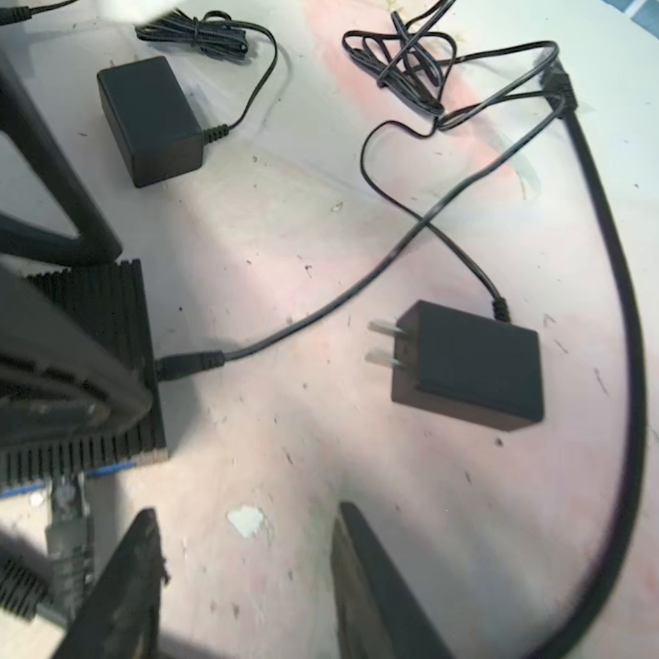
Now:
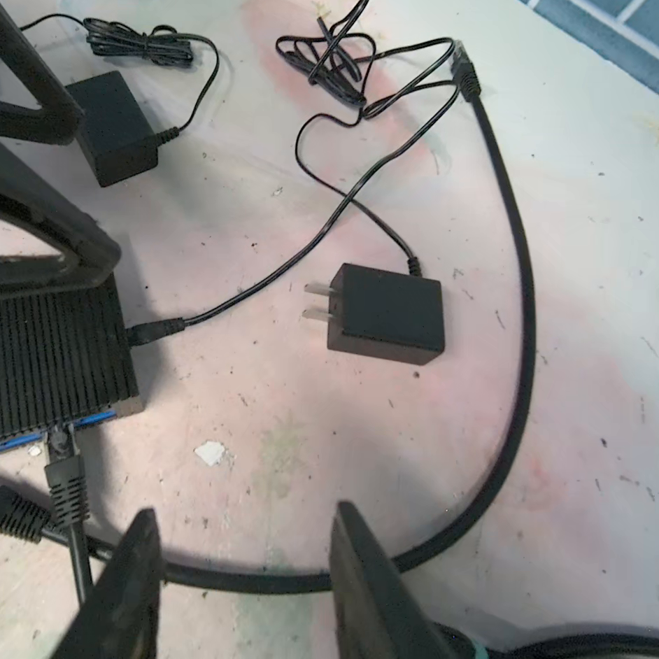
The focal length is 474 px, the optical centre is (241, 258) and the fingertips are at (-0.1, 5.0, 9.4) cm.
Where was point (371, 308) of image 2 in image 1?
[449, 357]
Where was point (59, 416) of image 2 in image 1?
[67, 466]
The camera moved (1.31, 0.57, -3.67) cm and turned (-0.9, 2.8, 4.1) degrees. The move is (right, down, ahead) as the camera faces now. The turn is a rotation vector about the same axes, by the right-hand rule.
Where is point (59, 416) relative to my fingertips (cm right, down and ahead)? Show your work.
In image 1: (67, 466)
Lens distortion: small
Without the rotation = (67, 466) rotated by (0.9, -2.8, -4.1) degrees = (57, 474)
Disparity in y = 474 - 416 = 58 px
Pixels from centre = 474 - 258 = 216 px
Depth = (focal length × move down - pixels from centre × move ahead) / disparity = (474 × 0.57 - 216 × (-3.67)) / 58 = (270.18 - (-792.72)) / 58 = 1062.9 / 58 = 18.3 cm
Right of the camera ≈ -7.1 cm
Down from the camera ≈ 5.7 cm
From the fingertips = (right, down, depth) - fingertips = (-7.1, 5.7, 18.3) - (-0.1, 5.0, 9.4) = (-7.0, 0.7, 8.9) cm
Between the fingers? no
